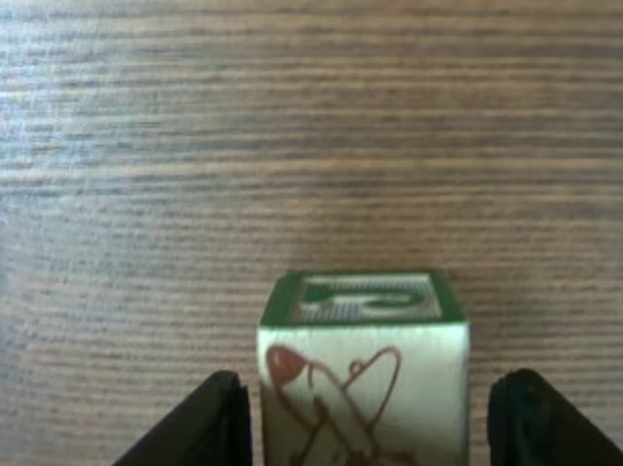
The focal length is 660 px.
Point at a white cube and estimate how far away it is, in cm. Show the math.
Pixel: (363, 334)
Opposite edges: (262, 402), (467, 400)
Size in pixels = √((467 - 262)² + (402 - 400)²) = 205 px
Actual size ≈ 2.8 cm
Depth = focal length · actual size / size in pixels = 660 · 2.8 / 205 = 9.0 cm
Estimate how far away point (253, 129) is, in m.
0.12
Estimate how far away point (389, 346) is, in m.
0.09
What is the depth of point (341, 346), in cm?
8.8
